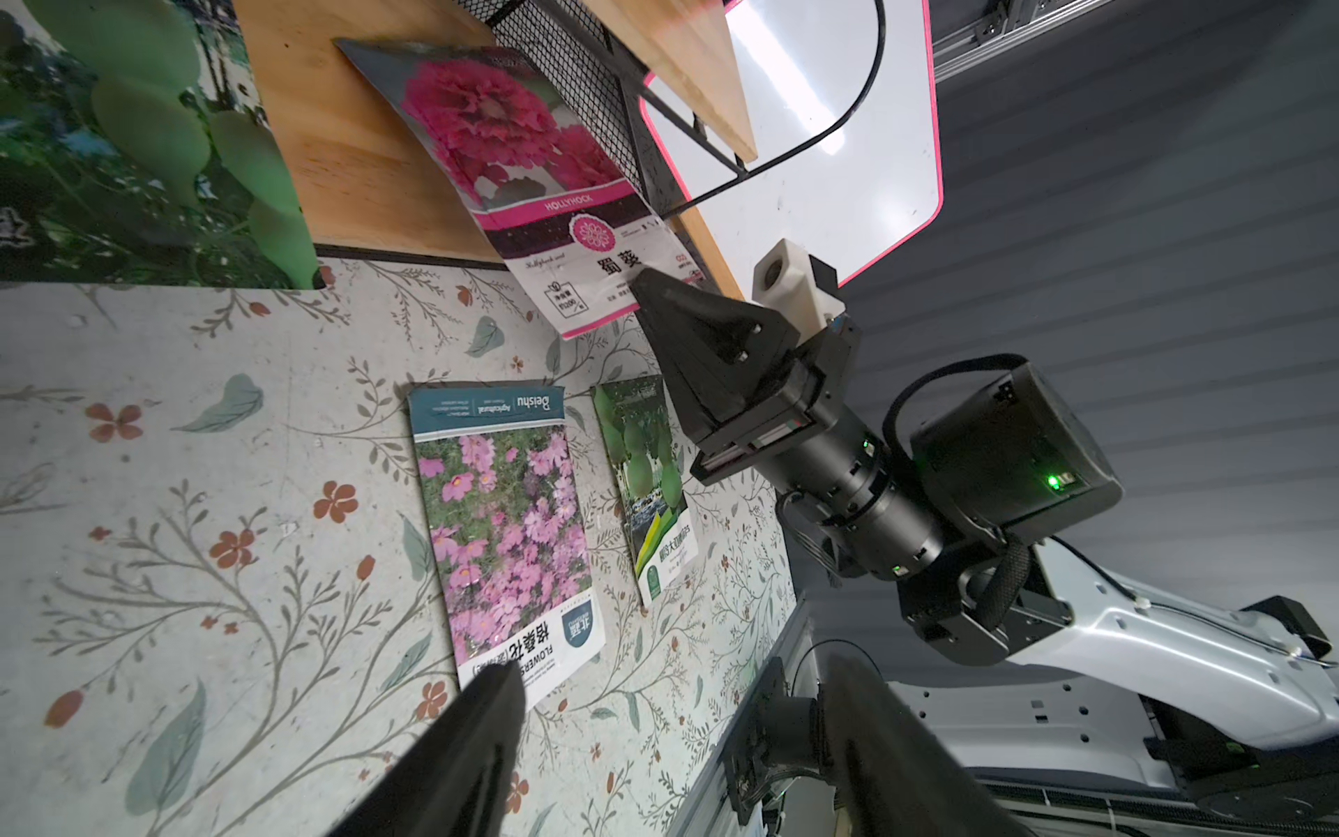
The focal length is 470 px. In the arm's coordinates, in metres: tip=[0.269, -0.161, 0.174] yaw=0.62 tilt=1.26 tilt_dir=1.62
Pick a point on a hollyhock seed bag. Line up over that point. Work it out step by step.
Hollyhock seed bag: at (507, 144)
Spot straight below the gripper: (278, 677)
Offset right in the image ~ 0.009 m
Offset up in the image ~ 0.244 m
Image right, in the arm's axes = (cos(yaw), sin(yaw)) = (cos(0.62), sin(0.62)) = (0.814, 0.581)
Image up, in the arm's axes = (-sin(yaw), cos(yaw)) = (-0.581, 0.814)
Move = offset right * image right + offset up * image up = 0.009 * (0.814, 0.581) + 0.244 * (-0.581, 0.814) = (-0.134, 0.204) m
New position = tip + move = (0.269, -0.161) + (-0.134, 0.204) = (0.135, 0.043) m
Distance to move = sqrt((-0.134)**2 + 0.204**2) = 0.244 m
Already lined up (within 0.02 m)? 0.244 >= 0.02, so no
